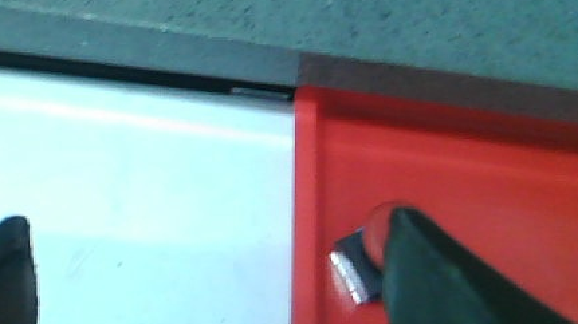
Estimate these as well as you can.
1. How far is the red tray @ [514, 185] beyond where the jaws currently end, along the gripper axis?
roughly 27.5 cm
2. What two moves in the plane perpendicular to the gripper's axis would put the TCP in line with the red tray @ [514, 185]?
right: 18.9 cm, down: 13.8 cm
